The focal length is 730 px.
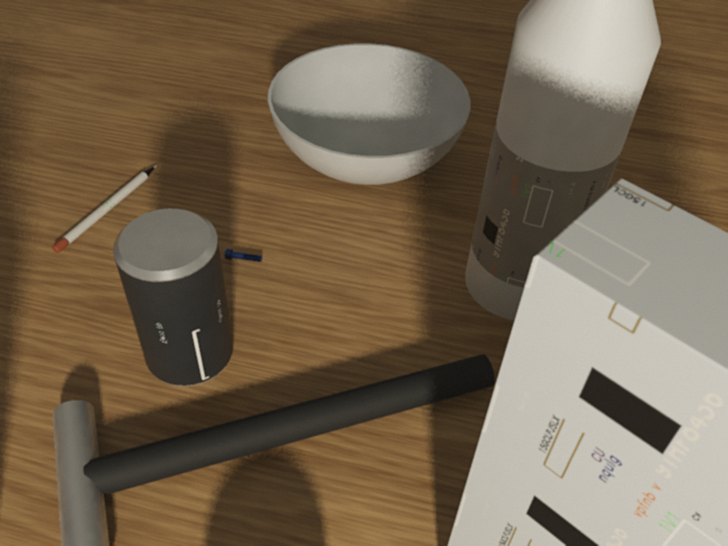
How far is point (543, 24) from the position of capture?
1.419ft

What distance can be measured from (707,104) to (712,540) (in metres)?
0.685

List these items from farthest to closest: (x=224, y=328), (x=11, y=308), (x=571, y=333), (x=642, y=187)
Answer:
(x=642, y=187), (x=11, y=308), (x=224, y=328), (x=571, y=333)

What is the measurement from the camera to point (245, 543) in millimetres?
459

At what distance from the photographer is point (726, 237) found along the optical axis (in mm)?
256

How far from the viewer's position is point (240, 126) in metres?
0.759

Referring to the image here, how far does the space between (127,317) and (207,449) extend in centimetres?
15.6

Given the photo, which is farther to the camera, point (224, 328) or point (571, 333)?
point (224, 328)

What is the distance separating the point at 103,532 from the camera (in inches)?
17.35

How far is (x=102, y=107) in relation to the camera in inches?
30.43

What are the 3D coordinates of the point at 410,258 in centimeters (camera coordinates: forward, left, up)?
(63.7, -4.1, 1.2)

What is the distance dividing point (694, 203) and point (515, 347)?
1.666 ft

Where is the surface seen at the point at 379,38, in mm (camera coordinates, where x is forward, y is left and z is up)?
(895, -18, 287)

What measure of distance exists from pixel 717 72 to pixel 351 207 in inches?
19.95

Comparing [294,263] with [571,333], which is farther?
[294,263]

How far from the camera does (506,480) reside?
33.5 cm

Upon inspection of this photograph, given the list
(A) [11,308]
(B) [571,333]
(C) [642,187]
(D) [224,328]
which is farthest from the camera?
(C) [642,187]

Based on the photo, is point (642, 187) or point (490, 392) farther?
point (642, 187)

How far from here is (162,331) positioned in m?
0.487

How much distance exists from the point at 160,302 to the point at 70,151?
33.2cm

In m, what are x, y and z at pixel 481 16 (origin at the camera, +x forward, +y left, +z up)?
(0.943, -0.152, 0.331)

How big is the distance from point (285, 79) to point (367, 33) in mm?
228

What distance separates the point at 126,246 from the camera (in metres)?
0.463
